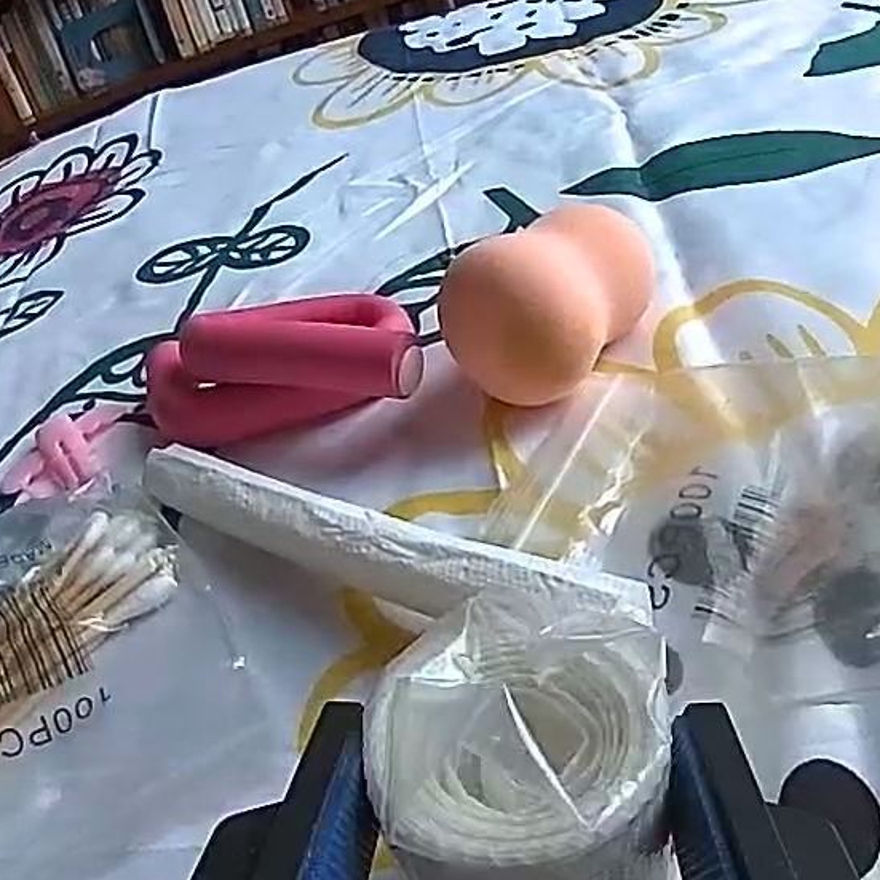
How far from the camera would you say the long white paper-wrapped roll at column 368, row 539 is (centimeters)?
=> ~18 centimeters
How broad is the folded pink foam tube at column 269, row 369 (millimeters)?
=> ~32 millimeters
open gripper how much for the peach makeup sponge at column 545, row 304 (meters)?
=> ~0.04 meters
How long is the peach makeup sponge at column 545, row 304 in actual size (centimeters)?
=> ~5 centimeters
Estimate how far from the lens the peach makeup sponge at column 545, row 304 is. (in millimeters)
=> ~204 millimeters
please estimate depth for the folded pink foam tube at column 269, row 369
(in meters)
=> ~0.23 meters
